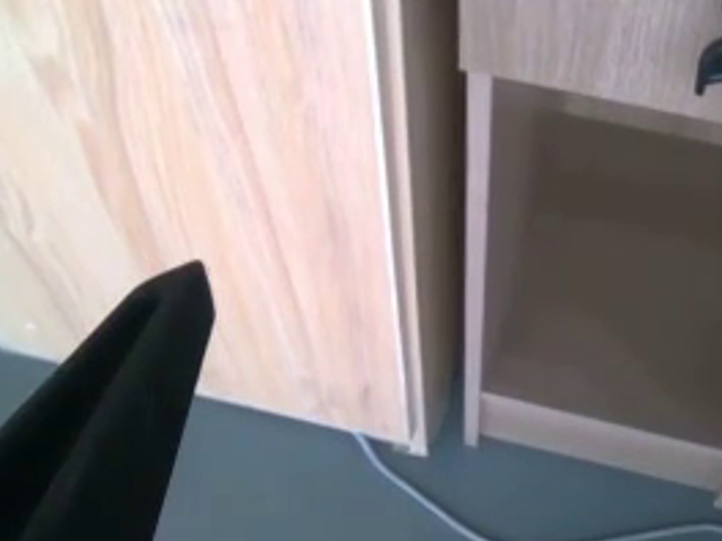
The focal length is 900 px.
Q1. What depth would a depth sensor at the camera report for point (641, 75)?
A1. approx. 481 millimetres

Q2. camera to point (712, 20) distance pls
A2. approx. 440 millimetres

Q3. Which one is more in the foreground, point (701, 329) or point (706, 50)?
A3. point (706, 50)

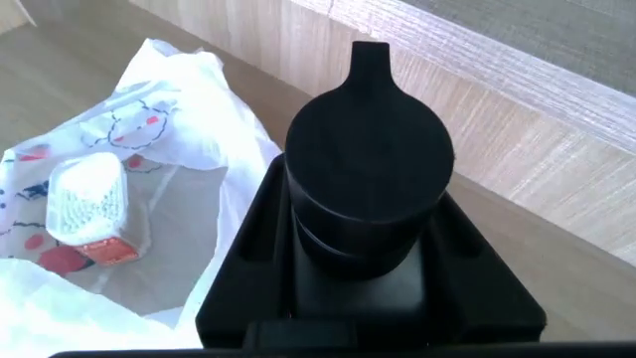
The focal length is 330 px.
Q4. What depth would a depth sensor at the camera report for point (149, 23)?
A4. approx. 568 millimetres

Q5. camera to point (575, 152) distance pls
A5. approx. 336 millimetres

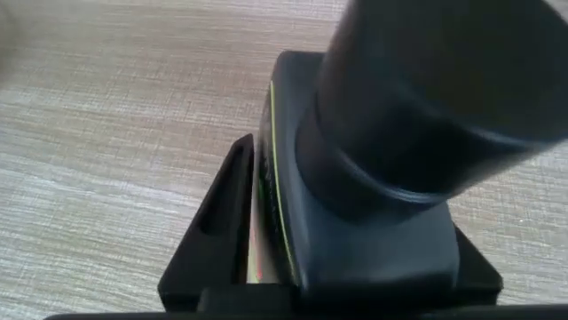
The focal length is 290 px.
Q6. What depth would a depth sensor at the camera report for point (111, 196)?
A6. approx. 167 millimetres

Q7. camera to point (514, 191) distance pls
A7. approx. 155 millimetres

